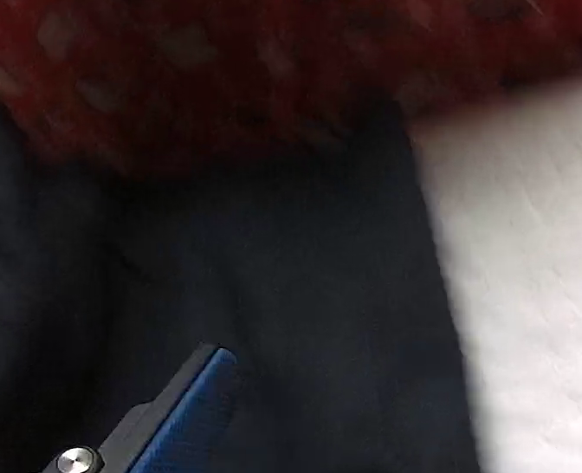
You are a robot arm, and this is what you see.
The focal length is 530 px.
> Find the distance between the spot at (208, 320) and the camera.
22.3 centimeters
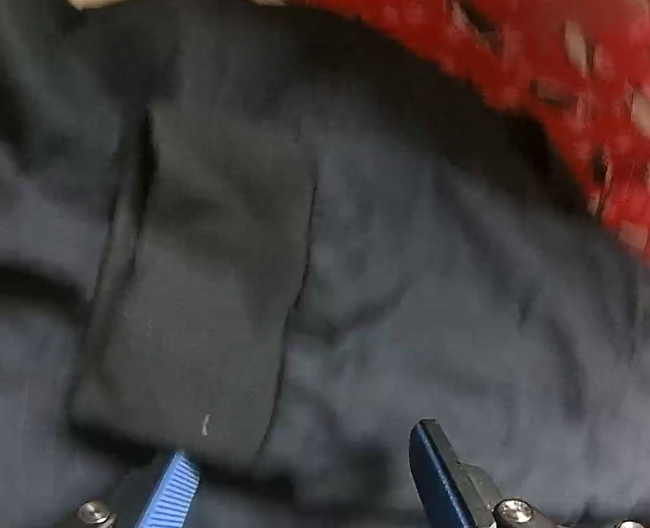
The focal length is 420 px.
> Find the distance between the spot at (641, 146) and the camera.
23.0 centimeters
